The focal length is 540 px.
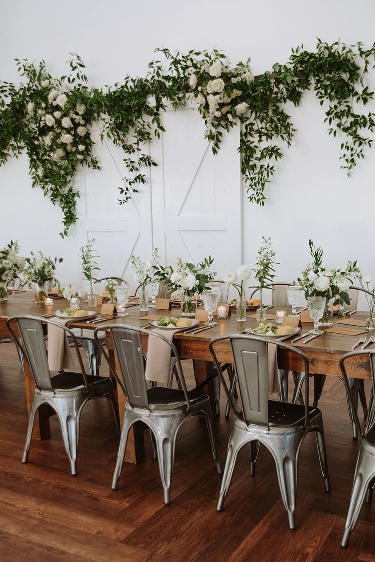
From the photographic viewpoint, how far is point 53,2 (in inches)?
266

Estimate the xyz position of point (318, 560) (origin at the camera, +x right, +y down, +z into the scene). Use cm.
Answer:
(55, 117, 227)

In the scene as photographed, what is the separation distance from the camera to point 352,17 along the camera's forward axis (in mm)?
5035

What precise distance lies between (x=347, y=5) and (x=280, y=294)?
284 cm

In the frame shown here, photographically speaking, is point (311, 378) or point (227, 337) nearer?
point (227, 337)

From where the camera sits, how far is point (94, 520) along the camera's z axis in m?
2.64

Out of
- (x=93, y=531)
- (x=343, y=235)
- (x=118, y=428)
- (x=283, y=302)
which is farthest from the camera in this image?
(x=343, y=235)

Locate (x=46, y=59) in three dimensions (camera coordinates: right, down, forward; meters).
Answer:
(-1.77, -2.79, 6.83)

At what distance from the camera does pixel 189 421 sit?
3912 millimetres

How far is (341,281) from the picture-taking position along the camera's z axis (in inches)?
121

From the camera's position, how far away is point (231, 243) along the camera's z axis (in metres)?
5.91

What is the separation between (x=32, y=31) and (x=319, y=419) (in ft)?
20.7

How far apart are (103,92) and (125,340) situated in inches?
176

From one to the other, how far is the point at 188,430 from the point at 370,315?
148 cm

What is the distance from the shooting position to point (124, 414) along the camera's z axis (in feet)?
9.98

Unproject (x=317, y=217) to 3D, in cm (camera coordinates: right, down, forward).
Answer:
(131, -64, 546)

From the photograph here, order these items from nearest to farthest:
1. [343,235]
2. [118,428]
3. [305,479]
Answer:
1. [305,479]
2. [118,428]
3. [343,235]

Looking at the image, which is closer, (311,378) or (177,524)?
(177,524)

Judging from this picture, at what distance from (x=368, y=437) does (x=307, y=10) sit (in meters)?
4.36

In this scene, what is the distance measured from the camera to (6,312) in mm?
4055

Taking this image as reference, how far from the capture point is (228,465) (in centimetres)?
267

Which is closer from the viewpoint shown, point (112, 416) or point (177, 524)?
point (177, 524)

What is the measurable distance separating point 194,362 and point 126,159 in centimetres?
328
